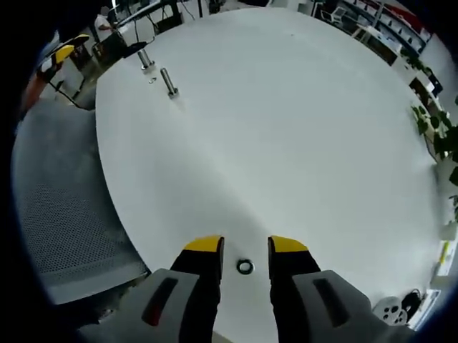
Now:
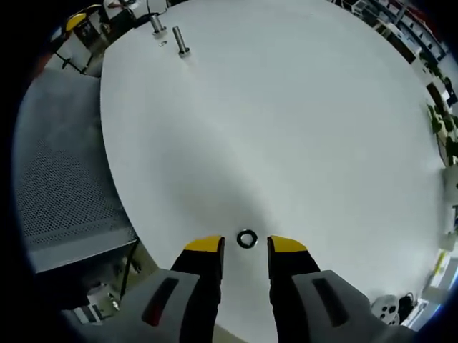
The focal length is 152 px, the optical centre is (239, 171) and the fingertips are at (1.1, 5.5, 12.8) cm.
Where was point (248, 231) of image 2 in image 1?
[246, 260]
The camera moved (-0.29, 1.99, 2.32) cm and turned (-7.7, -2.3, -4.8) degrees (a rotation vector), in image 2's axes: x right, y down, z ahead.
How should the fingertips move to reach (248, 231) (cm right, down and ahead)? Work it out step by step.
In image 1: (246, 260)
Lens distortion: too large to triangulate
Depth ≈ 13.5 cm
Right of the camera ≈ 0.8 cm
Down from the camera ≈ 5.7 cm
From the fingertips = (right, down, depth) − fingertips = (0.8, 5.7, 13.5) − (1.1, 5.5, 12.8) = (-0.3, 0.2, 0.7) cm
Would the fingertips close on that exact spot? maybe
